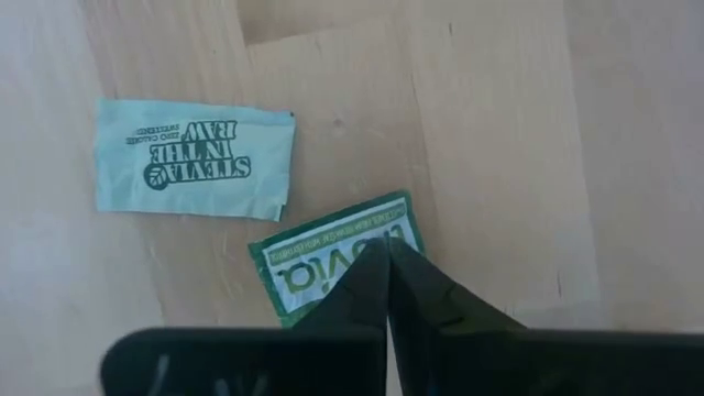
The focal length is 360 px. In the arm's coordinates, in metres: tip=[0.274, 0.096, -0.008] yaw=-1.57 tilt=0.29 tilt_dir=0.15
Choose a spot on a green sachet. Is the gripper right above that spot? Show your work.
Green sachet: at (304, 257)
Where the gripper would land: (385, 257)
Gap right in the picture ≈ -0.025 m
Gap up in the picture ≈ 0.000 m
Picture right, in the arm's axes = (cos(yaw), sin(yaw)) = (cos(-1.57), sin(-1.57)) = (0.001, -1.000)
Picture up, in the arm's axes = (-sin(yaw), cos(yaw)) = (1.000, 0.001)
Move = gap right × picture right + gap up × picture up = -0.025 × (0.001, -1.000) + 0.000 × (1.000, 0.001) = (0.000, 0.025) m
Target = tip + move = (0.274, 0.096) + (0.000, 0.025) = (0.274, 0.121) m
Length of the move = √(0.000² + 0.025²) = 0.025 m
Lined up (within 0.02 m)? 0.025 ≥ 0.02, so no
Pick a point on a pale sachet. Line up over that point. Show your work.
Pale sachet: at (194, 158)
Where the gripper would land: (385, 257)
Gap right in the picture ≈ -0.058 m
Gap up in the picture ≈ 0.030 m
Picture right, in the arm's axes = (cos(yaw), sin(yaw)) = (cos(-1.57), sin(-1.57)) = (0.001, -1.000)
Picture up, in the arm's axes = (-sin(yaw), cos(yaw)) = (1.000, 0.001)
Move = gap right × picture right + gap up × picture up = -0.058 × (0.001, -1.000) + 0.030 × (1.000, 0.001) = (0.030, 0.058) m
Target = tip + move = (0.274, 0.096) + (0.030, 0.058) = (0.304, 0.154) m
Length of the move = √(0.030² + 0.058²) = 0.065 m
Lined up before the move (within 0.02 m)? 0.065 ≥ 0.02, so no
